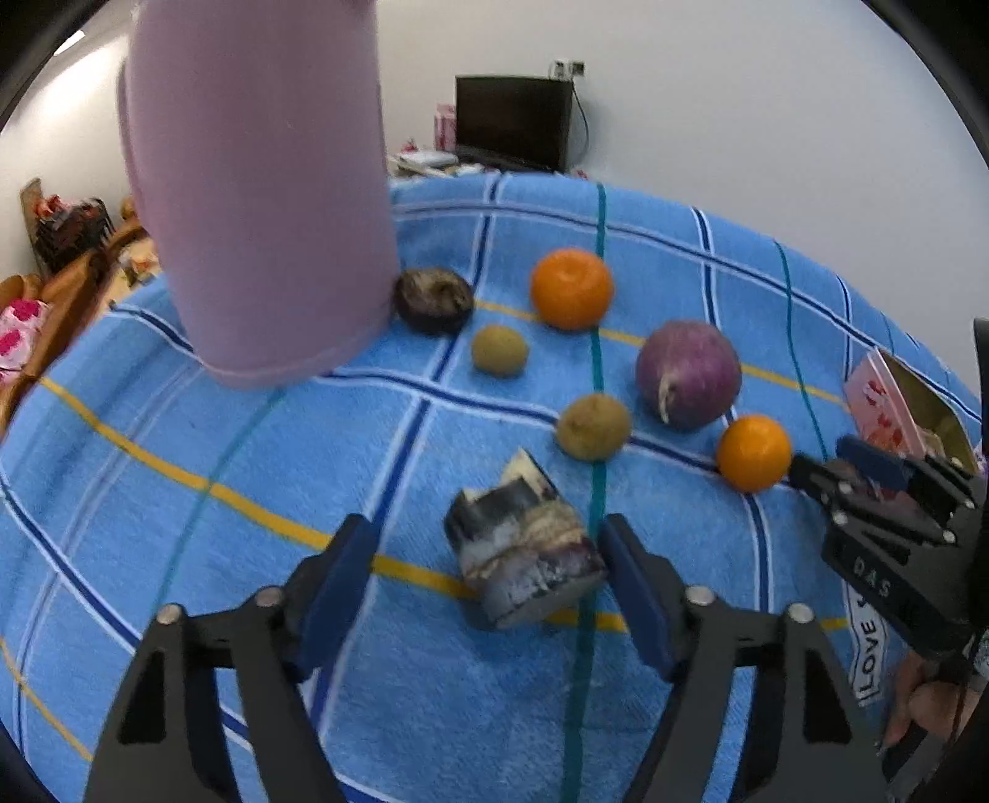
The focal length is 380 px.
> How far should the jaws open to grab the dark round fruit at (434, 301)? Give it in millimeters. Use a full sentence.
The dark round fruit at (434, 301) is approximately 43mm in width.
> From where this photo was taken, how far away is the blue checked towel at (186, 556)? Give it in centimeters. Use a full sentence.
Along the camera's viewing axis, the blue checked towel at (186, 556) is 10.9cm out.
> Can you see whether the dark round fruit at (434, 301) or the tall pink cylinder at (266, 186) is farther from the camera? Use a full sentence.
Checking the dark round fruit at (434, 301) against the tall pink cylinder at (266, 186), the farther from the camera turns out to be the dark round fruit.
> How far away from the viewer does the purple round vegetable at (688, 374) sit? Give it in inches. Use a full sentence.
In this image, the depth of the purple round vegetable at (688, 374) is roughly 5.5in.
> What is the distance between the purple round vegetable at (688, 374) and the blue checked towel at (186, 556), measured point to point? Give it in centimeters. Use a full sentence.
Taking depth into account, the purple round vegetable at (688, 374) and the blue checked towel at (186, 556) are 21.7cm apart.
